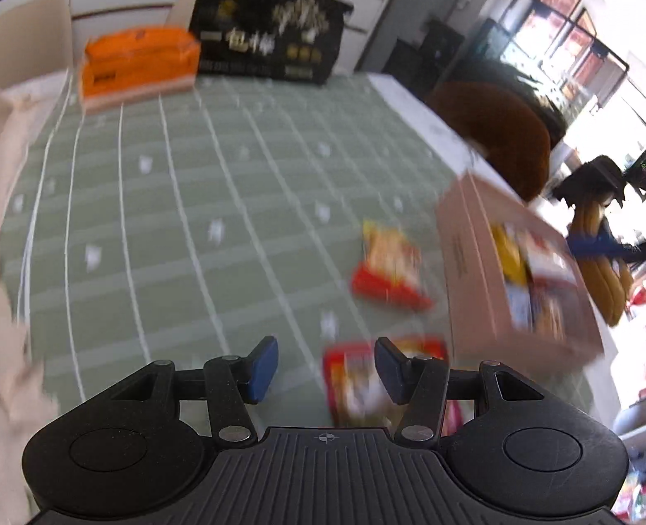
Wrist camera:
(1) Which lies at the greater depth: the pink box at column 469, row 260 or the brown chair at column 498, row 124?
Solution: My answer is the brown chair.
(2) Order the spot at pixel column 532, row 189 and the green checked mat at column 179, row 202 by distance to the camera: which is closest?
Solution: The green checked mat at column 179, row 202 sits closer.
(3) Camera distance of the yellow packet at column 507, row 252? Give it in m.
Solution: That's 0.284 metres.
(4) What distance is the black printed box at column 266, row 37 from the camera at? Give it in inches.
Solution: The depth is 13.8 inches.
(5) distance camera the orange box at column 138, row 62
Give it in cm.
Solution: Approximately 24.7 centimetres.
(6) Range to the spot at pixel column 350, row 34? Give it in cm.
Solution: It's roughly 110.2 centimetres from the lens.
